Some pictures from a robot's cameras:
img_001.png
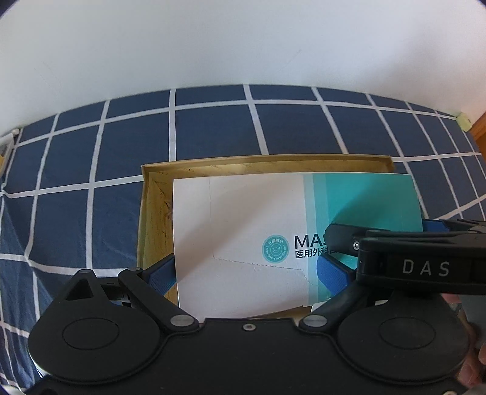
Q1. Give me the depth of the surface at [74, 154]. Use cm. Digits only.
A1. 34.8

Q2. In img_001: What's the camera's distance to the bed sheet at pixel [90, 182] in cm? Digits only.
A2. 33.1

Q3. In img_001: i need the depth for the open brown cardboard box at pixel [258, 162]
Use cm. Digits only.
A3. 24.9

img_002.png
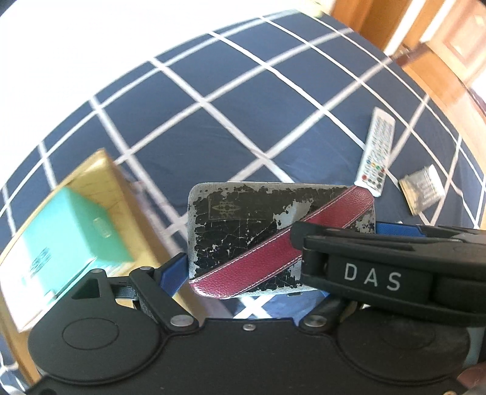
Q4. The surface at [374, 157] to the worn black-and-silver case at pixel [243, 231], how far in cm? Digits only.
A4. 31.5

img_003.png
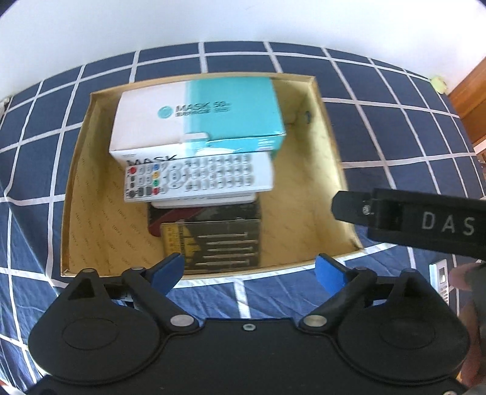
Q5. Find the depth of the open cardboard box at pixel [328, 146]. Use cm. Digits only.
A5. 25.1

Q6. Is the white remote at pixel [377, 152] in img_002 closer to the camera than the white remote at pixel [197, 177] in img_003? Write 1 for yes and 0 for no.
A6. 0

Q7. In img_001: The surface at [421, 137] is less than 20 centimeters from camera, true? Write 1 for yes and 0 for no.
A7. 0

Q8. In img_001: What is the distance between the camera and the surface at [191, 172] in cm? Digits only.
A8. 24.4

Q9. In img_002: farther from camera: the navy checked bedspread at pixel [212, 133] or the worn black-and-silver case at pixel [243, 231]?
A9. navy checked bedspread

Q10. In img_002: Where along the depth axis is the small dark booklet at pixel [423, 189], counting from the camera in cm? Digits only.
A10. 32.6

